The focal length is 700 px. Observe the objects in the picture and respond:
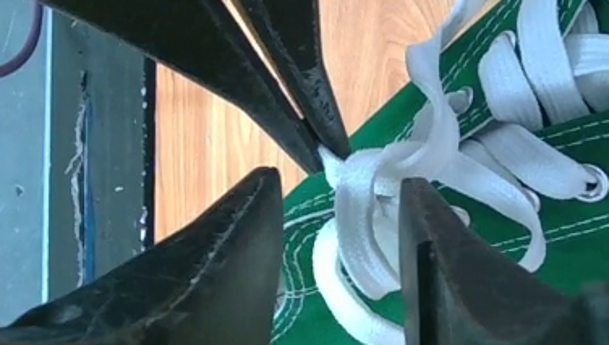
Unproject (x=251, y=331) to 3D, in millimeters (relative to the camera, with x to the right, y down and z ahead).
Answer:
(-8, 24, 108)

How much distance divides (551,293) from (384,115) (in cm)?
12.0

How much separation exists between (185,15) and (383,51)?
15.3 cm

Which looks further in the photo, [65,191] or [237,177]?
[65,191]

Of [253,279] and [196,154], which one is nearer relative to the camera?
[253,279]

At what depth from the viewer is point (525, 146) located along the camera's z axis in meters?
0.154

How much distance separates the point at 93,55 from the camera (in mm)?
436

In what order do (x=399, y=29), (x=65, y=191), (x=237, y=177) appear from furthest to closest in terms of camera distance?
(x=65, y=191), (x=237, y=177), (x=399, y=29)

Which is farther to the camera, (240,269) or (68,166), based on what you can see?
(68,166)

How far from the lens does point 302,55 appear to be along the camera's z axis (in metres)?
0.135

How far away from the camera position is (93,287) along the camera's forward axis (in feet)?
0.305

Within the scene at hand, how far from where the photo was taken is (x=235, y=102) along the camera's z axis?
138mm

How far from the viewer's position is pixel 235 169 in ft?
1.073

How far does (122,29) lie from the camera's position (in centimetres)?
10.9

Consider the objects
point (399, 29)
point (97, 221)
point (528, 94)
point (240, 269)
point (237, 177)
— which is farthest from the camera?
point (97, 221)

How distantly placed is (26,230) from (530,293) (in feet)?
1.569

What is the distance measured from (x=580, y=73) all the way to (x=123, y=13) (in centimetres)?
9.7

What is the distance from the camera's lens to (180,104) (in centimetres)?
36.3

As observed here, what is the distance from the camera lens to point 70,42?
457mm

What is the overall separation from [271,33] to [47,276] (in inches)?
15.46

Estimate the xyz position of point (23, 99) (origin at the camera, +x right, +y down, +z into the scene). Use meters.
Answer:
(-0.201, -0.054, 0.517)

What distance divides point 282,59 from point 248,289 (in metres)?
0.049

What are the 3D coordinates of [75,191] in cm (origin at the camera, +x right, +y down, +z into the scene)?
(-13.9, 1.1, 44.1)
